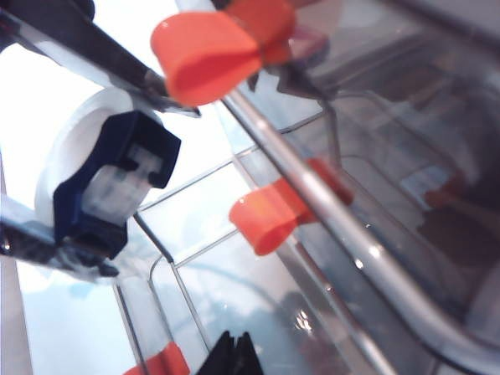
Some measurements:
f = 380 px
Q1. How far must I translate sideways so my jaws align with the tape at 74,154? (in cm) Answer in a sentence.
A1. The off-center distance of the tape at 74,154 from the gripper centerline is 4.8 cm to the left.

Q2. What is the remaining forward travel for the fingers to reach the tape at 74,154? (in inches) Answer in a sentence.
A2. Ignoring sideways offset, the tape at 74,154 is ahead of the fingertips along the gripper's pointing direction by 1.4 in.

